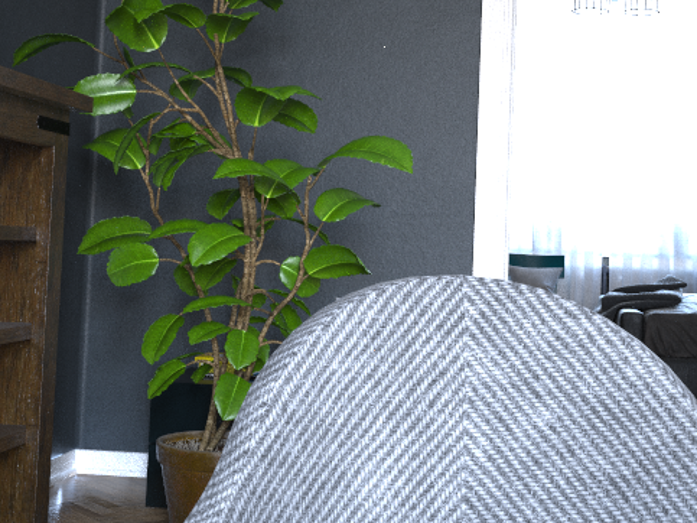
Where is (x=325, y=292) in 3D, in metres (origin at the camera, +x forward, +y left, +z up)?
(4.44, 0.08, -0.11)

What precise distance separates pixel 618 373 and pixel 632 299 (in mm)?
5178

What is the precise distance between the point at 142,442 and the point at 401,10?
1.75 metres

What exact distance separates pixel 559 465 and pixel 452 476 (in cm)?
10

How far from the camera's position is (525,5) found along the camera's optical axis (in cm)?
881

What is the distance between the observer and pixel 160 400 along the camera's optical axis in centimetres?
398

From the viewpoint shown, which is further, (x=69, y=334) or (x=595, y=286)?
(x=595, y=286)

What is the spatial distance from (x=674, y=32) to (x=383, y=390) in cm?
794

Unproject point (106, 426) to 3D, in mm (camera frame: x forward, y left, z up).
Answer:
(4551, 845, -574)

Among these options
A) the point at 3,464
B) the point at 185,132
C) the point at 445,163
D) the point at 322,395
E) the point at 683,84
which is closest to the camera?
the point at 322,395

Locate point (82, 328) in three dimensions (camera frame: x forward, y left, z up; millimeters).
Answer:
(4552, 931, -233)

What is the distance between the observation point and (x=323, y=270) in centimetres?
329

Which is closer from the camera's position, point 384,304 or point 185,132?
point 384,304

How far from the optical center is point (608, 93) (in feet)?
28.8

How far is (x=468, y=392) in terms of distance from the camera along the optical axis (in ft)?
4.18

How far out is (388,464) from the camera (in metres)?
1.24

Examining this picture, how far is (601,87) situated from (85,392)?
17.2 feet

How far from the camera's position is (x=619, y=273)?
876 cm

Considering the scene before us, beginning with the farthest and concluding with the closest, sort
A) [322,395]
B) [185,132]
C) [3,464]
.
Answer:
[185,132], [3,464], [322,395]

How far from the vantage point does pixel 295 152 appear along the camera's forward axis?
4.44 metres

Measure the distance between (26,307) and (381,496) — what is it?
6.74ft

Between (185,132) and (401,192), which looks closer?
(185,132)

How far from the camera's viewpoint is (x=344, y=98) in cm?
442
